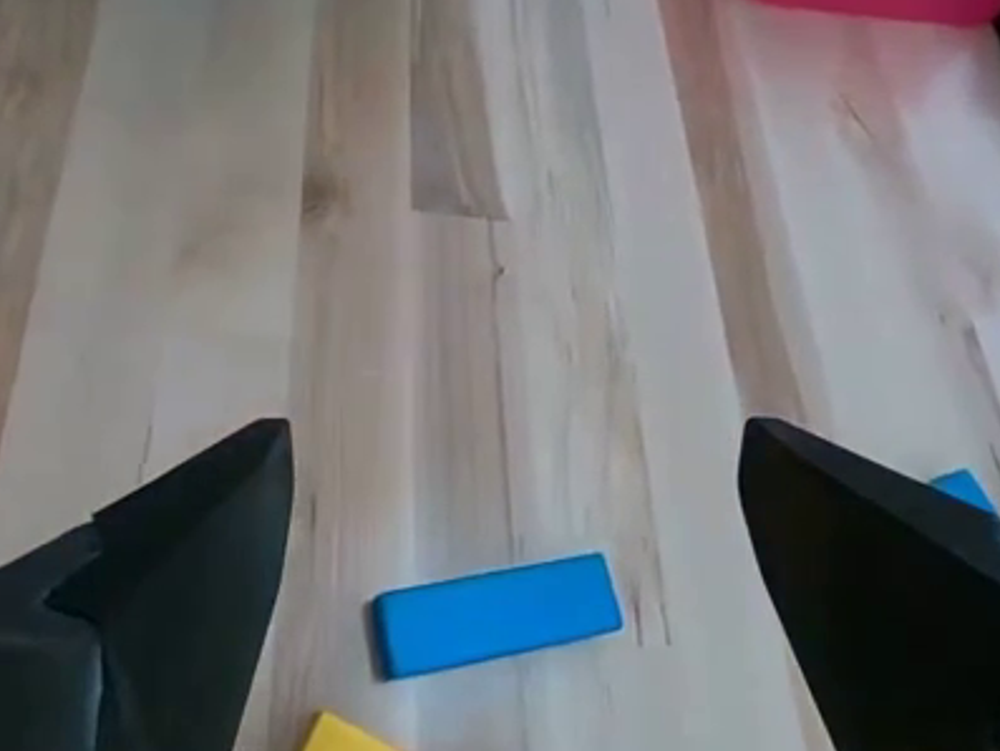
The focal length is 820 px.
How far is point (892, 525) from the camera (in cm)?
7.5
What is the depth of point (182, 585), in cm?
7.2
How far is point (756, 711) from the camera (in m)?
0.269
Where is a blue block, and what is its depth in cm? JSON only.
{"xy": [469, 618], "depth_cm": 24.6}
